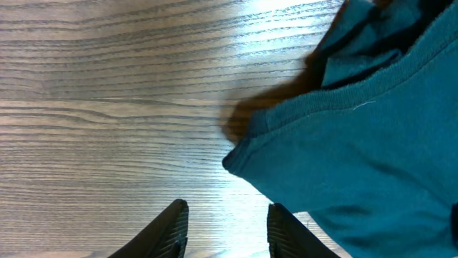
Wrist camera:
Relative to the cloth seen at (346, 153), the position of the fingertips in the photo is lower.
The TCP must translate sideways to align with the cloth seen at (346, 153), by 0.09 m to the right.
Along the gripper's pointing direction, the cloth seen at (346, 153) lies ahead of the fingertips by 0.08 m.
